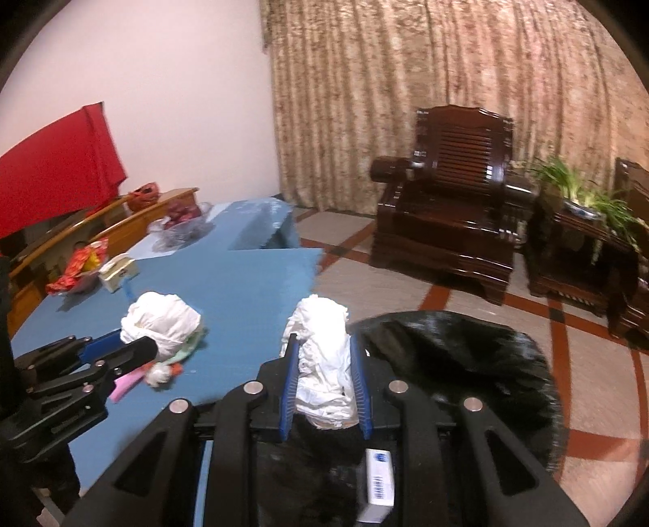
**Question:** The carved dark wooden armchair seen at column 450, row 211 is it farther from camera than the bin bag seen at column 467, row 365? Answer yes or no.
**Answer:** Yes

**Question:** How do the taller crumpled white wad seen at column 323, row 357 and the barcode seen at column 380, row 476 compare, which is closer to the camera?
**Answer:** taller crumpled white wad

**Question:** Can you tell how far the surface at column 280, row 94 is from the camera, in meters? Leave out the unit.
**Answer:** 2.085

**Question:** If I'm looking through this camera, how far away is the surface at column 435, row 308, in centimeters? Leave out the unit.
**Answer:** 109.1

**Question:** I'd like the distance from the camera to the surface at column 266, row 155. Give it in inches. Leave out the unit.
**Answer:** 92.7

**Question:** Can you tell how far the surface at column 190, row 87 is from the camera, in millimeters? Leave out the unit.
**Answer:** 1410

